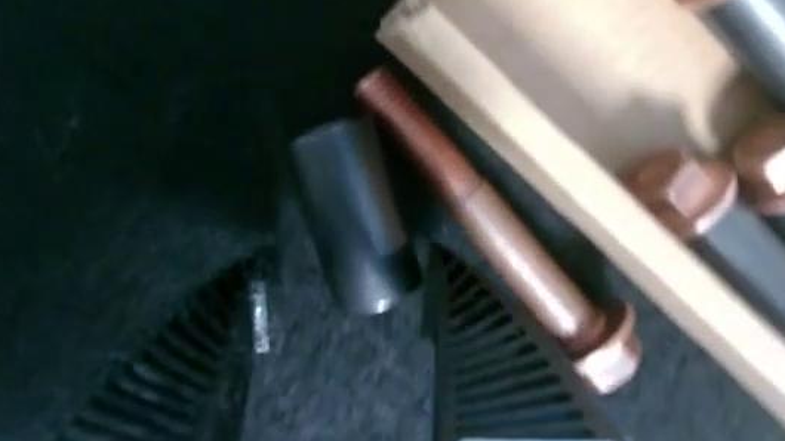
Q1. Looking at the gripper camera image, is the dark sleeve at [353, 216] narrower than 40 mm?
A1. Yes.

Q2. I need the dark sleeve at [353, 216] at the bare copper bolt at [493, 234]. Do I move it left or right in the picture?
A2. Right.

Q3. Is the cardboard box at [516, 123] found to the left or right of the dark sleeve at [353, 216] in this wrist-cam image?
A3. Right.

